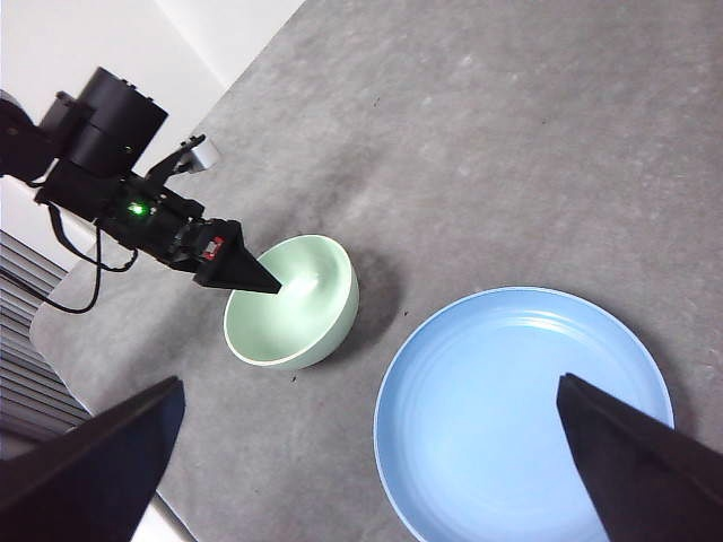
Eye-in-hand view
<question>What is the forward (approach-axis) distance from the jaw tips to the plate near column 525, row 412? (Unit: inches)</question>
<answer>7.9 in or so.</answer>
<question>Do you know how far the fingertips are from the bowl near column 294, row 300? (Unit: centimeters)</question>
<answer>Distance is 40.5 cm.</answer>
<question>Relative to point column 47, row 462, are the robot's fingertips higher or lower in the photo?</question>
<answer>In the photo, the robot's fingertips appear higher than point column 47, row 462.</answer>
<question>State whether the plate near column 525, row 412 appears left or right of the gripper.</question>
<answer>I'm going with right.</answer>
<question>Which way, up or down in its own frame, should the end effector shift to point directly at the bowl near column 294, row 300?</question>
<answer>Go down.</answer>
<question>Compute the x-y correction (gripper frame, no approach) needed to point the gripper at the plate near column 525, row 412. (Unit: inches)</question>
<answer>Shift 4.4 in right and 6.2 in down.</answer>
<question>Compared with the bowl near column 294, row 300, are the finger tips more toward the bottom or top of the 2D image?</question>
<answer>The finger tips are closer to the bottom edge than the bowl near column 294, row 300.</answer>
